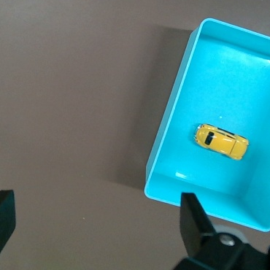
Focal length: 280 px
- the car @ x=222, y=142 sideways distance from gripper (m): right 0.21
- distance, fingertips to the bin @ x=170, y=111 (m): 0.33
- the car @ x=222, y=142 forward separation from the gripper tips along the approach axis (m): 0.36
